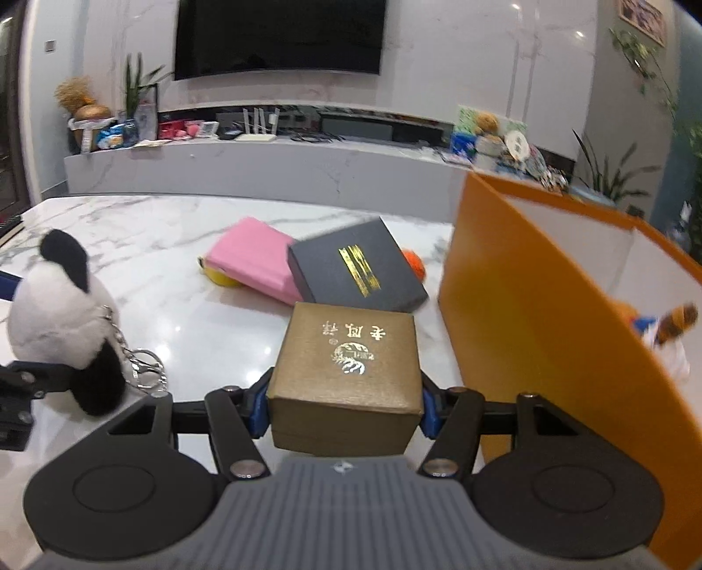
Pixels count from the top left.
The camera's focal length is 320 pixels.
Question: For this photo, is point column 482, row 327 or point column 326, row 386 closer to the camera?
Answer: That's point column 326, row 386.

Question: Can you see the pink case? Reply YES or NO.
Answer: YES

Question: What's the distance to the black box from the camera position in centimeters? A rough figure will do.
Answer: The camera is 22 cm from the black box.

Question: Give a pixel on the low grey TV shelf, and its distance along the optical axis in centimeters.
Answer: column 263, row 167, 165 cm

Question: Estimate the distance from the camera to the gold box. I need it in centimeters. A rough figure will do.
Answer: The camera is 11 cm from the gold box.

